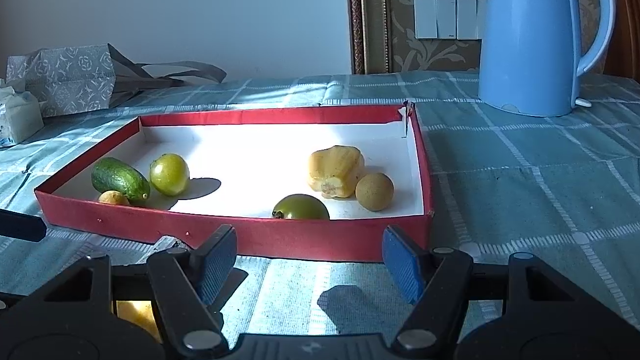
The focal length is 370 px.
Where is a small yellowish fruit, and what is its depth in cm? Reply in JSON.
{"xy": [114, 197], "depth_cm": 24.5}
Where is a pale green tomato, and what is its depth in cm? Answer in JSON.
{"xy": [169, 174], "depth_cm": 28.2}
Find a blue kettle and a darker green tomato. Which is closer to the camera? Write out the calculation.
Blue kettle: at (531, 30), depth ≈ 39.2 cm
Darker green tomato: at (301, 207), depth ≈ 21.7 cm
Compare the depths: 21.7 < 39.2
Answer: darker green tomato
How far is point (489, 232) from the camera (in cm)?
22.3
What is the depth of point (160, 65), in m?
0.658
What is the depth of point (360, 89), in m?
0.572
